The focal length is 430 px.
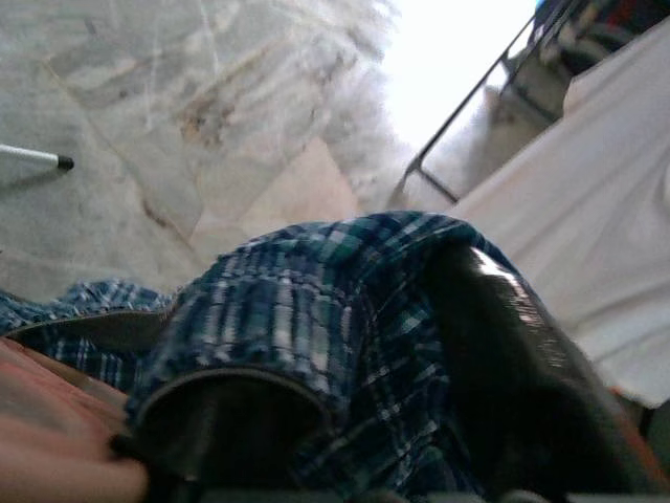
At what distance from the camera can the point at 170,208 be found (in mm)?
942

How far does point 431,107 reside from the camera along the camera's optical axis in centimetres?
146.0

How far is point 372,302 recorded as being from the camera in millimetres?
81

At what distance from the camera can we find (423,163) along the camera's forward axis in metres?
1.299

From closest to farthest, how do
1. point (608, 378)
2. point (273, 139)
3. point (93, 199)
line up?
point (608, 378)
point (93, 199)
point (273, 139)

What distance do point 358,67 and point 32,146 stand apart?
978 millimetres

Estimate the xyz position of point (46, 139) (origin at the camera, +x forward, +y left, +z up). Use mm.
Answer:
(925, 631, 237)

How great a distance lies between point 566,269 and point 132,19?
1.271 m

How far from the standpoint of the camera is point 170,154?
1.008m

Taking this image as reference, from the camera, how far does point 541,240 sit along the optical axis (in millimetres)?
727

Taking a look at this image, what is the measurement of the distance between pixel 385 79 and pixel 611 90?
91.1 centimetres

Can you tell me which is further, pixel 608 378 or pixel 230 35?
pixel 230 35

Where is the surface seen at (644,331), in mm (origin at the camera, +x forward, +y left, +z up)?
(519, -379, -102)

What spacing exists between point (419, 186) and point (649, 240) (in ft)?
2.349

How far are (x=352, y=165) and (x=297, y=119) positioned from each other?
20.3 cm

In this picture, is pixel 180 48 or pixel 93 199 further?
pixel 180 48

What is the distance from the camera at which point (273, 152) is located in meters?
1.116

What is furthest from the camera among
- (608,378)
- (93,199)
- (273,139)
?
(273,139)

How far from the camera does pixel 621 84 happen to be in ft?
2.070

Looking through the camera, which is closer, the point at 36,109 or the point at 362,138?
the point at 36,109

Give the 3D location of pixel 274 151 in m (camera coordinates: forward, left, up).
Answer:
(1.119, 0.159, 0.255)

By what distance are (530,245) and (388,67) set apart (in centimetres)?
98.7

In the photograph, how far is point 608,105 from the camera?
0.641m
